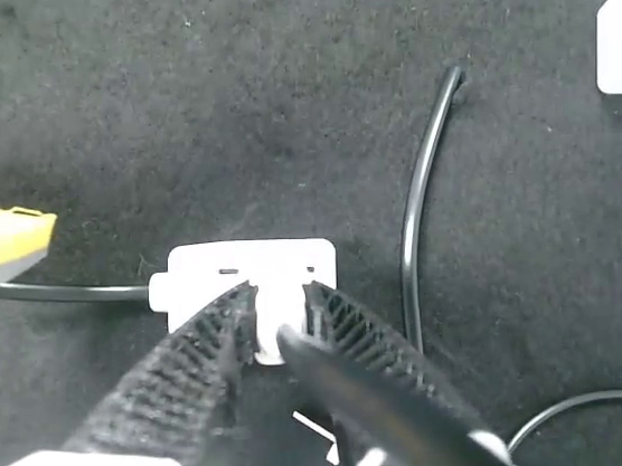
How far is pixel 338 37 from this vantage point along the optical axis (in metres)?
0.168

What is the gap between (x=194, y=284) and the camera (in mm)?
148

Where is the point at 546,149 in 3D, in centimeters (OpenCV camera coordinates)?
(7.5, -2.7, 16.1)

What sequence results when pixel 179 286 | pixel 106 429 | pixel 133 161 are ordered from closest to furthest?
pixel 106 429, pixel 179 286, pixel 133 161

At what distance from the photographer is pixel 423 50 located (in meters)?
0.166

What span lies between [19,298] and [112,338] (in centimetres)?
3.4

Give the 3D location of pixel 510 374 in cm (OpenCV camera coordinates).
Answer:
(6.2, 4.4, 15.7)

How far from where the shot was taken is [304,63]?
16.8 cm

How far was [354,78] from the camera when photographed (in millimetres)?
167

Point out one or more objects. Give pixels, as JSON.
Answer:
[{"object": "slotted connector", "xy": [252, 274]}]

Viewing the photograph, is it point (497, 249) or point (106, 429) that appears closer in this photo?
point (106, 429)

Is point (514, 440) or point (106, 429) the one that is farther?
point (514, 440)

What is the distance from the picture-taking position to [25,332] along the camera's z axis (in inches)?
6.62

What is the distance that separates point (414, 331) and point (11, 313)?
0.430ft

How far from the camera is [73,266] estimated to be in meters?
0.169

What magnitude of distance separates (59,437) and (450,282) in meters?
0.134

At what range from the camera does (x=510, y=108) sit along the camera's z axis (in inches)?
6.41
